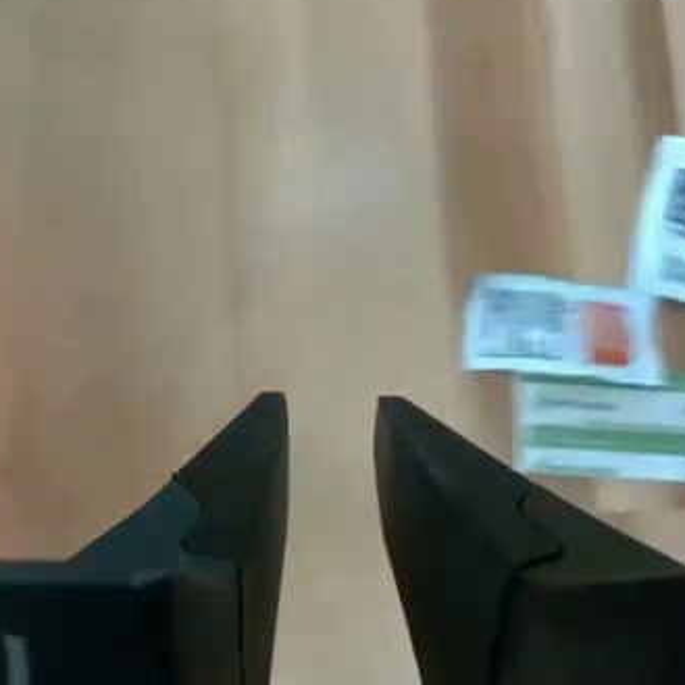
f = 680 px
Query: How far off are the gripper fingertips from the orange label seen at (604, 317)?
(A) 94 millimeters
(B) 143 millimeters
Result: (B)
